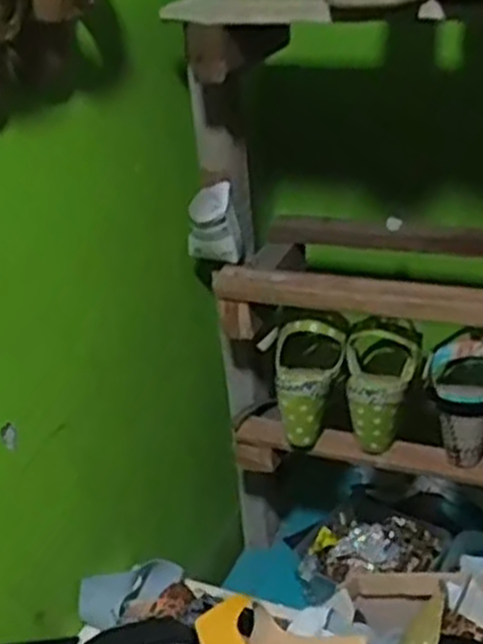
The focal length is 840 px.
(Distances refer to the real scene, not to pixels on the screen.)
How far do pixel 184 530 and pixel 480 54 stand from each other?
0.683m

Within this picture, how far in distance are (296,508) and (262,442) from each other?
275mm

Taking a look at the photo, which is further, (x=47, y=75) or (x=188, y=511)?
(x=188, y=511)

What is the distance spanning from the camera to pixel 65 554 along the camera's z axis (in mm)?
850

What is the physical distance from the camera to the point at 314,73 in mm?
1216

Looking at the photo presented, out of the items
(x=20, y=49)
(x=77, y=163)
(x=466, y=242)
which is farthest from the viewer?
(x=466, y=242)

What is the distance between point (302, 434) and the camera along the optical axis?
3.153 feet

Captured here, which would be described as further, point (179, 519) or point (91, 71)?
point (179, 519)

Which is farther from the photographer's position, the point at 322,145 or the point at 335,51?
the point at 322,145

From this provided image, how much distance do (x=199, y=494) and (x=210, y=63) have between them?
0.543 m

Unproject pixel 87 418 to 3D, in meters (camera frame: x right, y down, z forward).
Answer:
(-0.161, 0.101, 0.878)

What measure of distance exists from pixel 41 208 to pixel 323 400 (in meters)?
0.362

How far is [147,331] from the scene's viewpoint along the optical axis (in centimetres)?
97.2

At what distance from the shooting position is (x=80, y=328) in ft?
2.831

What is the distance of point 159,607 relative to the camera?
0.781 metres

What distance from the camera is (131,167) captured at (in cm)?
88.0

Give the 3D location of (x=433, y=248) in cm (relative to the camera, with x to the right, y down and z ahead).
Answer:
(23.1, -8.6, 103.3)

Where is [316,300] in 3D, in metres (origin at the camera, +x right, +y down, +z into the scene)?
(0.079, -0.022, 0.898)

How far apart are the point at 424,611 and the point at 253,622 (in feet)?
0.524

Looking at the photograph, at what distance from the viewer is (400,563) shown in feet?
3.437

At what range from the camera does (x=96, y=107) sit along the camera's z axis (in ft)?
2.640

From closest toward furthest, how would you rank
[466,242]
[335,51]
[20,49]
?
1. [20,49]
2. [466,242]
3. [335,51]

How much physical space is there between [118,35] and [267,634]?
0.585 metres
